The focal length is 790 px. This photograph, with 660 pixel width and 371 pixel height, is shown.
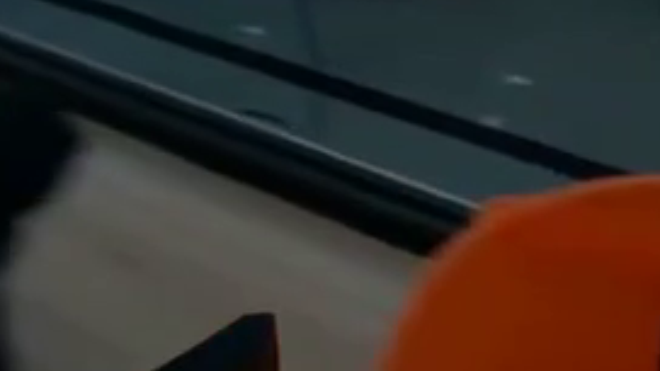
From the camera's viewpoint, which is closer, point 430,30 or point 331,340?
point 331,340

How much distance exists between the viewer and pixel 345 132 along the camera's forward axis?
1.729 m

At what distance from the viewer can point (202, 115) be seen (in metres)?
0.393

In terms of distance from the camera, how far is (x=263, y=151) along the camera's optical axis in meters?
0.369

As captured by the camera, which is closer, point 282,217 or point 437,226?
point 437,226

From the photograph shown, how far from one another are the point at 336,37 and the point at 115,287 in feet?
5.698

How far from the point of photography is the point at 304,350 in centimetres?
30.1

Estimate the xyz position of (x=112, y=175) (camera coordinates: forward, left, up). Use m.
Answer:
(0.392, 0.103, 0.004)

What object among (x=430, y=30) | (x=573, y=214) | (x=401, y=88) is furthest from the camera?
(x=430, y=30)

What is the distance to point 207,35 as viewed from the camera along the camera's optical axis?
208.1cm

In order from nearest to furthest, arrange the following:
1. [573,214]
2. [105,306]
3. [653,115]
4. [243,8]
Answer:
[573,214] < [105,306] < [653,115] < [243,8]

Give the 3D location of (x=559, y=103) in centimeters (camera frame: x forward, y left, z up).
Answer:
(173.2, -51.4, 18.4)

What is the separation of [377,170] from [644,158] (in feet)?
4.515

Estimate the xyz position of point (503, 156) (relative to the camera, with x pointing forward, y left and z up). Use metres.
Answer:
(1.616, -0.362, 0.060)

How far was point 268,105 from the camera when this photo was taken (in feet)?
6.013

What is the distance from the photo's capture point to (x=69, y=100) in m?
0.432

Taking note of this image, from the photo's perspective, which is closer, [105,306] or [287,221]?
[105,306]

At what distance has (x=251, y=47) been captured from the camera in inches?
79.27

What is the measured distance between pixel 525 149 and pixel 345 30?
633mm

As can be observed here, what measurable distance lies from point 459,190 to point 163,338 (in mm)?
1283

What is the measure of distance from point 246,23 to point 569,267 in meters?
1.978

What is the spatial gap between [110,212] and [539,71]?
1.602 metres

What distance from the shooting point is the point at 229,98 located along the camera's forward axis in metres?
1.862
